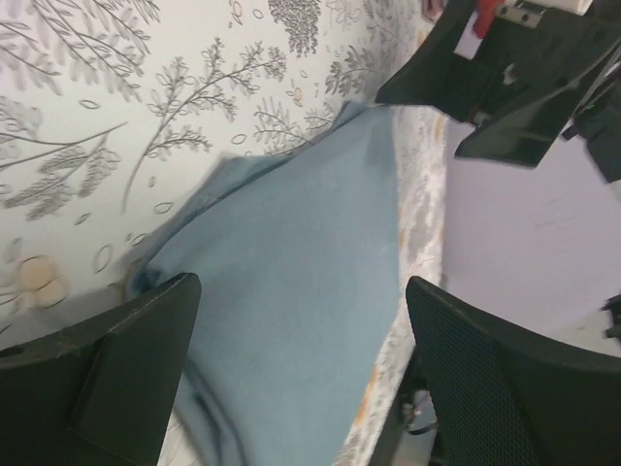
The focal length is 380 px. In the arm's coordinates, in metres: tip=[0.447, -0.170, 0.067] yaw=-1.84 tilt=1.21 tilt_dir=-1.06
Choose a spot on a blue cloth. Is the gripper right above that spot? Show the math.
Blue cloth: pixel (287, 240)
Going straight down, the gripper lands at: (221, 270)
Gap right in the picture ≈ 0.049 m
Gap up in the picture ≈ 0.006 m
Picture right, in the arm's axes = (cos(yaw), sin(yaw)) = (cos(-1.84), sin(-1.84)) = (-0.266, -0.964)
Picture up, in the arm's axes = (-sin(yaw), cos(yaw)) = (0.964, -0.266)
Move = gap right × picture right + gap up × picture up = 0.049 × (-0.266, -0.964) + 0.006 × (0.964, -0.266) = (-0.007, -0.049) m
Goal = tip + move = (0.447, -0.170) + (-0.007, -0.049) = (0.440, -0.219) m
Distance to move = √((-0.007)² + (-0.049)²) = 0.049 m
Lined up (within 0.02 m)? 0.049 ≥ 0.02, so no
